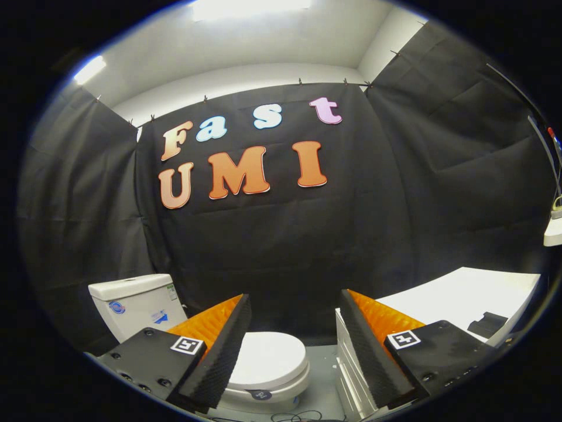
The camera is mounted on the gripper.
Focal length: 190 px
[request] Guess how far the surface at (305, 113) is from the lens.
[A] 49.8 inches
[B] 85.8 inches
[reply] A
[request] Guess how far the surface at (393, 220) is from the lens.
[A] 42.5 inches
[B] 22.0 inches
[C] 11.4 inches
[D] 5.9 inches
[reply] A
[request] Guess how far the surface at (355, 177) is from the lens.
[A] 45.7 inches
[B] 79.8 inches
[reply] A
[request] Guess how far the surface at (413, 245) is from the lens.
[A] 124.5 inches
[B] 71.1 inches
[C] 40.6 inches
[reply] C
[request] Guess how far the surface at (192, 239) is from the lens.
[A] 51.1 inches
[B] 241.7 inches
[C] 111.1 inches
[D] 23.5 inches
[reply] A
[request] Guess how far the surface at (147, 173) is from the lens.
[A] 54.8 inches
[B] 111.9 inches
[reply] A
